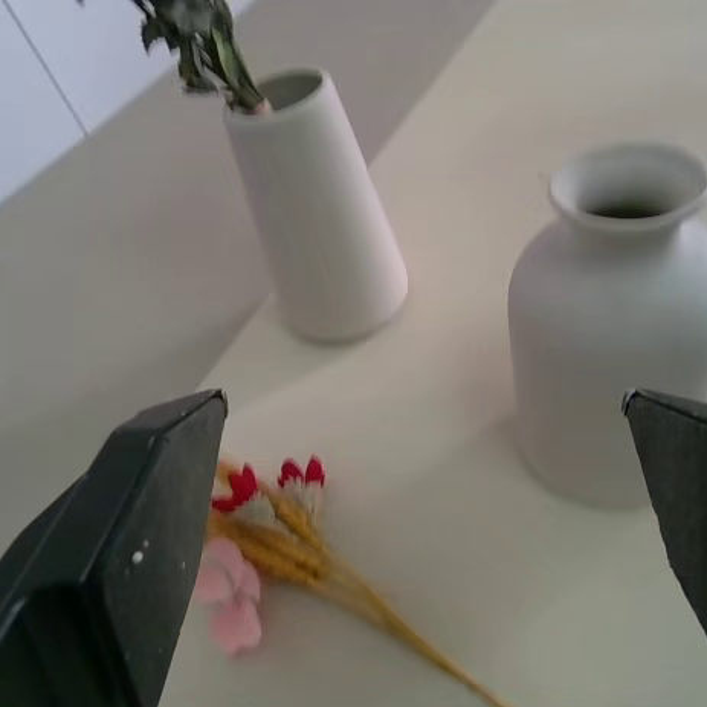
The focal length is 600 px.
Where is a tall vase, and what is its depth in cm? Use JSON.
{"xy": [626, 289], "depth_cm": 19.1}
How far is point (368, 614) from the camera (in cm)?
25.4
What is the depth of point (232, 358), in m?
0.387
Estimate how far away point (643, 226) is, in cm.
18.2
